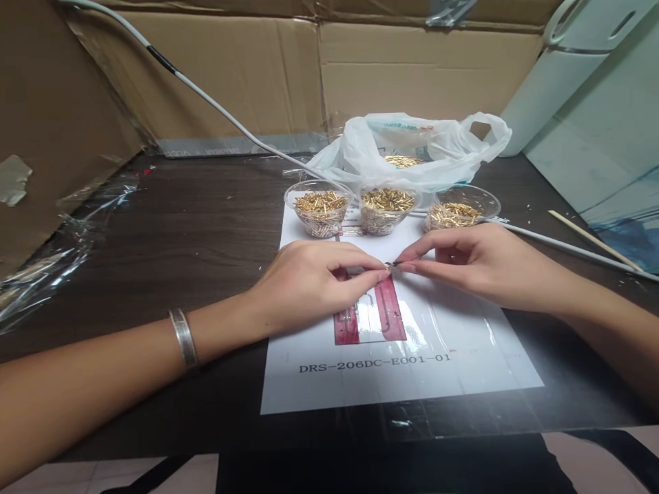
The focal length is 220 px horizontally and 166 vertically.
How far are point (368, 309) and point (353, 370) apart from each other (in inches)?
2.42

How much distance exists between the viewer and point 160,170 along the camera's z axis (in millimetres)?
339

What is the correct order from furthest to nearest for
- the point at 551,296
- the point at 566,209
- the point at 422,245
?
the point at 566,209 > the point at 422,245 > the point at 551,296

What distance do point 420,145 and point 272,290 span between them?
1.241 ft

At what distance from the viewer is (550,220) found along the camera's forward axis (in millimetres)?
261

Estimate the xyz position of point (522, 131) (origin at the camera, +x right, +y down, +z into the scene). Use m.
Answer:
(0.305, -0.242, 0.317)

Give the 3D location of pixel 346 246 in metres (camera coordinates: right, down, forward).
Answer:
(0.014, -0.001, 0.181)

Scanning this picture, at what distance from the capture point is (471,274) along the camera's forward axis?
14.2cm

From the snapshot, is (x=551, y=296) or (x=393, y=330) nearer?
(x=551, y=296)

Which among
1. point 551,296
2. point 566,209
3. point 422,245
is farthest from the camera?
point 566,209

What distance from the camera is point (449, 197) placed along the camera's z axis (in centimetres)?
28.8

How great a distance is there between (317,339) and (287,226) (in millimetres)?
164

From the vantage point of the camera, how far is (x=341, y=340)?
17.9 centimetres

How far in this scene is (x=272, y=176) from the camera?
326 millimetres

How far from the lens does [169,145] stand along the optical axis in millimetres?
338

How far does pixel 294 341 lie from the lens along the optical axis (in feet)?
0.593

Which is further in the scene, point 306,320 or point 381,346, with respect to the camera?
point 381,346

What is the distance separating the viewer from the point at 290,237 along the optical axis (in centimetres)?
25.2

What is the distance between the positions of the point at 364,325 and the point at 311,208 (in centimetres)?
15.4

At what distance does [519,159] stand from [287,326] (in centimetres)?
50.5

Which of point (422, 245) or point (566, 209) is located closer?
point (422, 245)

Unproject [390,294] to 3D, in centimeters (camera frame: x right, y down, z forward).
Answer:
(5.9, 6.1, 20.3)

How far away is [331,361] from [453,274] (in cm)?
13.0
